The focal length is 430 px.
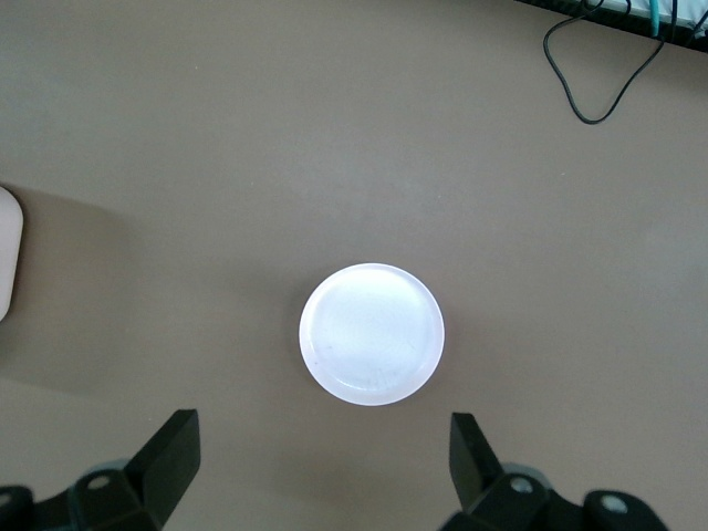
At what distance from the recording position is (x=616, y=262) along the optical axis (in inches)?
21.61

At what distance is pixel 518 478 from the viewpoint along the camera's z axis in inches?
4.19

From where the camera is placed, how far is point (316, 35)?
535 mm

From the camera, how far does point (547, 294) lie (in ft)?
1.817

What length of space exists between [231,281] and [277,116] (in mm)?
220

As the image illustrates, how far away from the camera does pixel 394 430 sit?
0.571 meters

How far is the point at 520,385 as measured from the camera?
22.18 inches

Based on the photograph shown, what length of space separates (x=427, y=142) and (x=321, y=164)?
0.452ft

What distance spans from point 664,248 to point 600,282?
0.303 ft

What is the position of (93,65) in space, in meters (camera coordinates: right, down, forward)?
(-0.338, -0.259, 0.544)

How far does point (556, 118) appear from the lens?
21.14 inches

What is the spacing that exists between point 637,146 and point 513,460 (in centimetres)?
43.9

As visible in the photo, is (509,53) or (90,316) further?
(90,316)

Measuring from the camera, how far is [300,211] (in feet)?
1.812

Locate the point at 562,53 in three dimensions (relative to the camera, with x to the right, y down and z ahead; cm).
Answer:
(25.7, -26.8, 53.1)
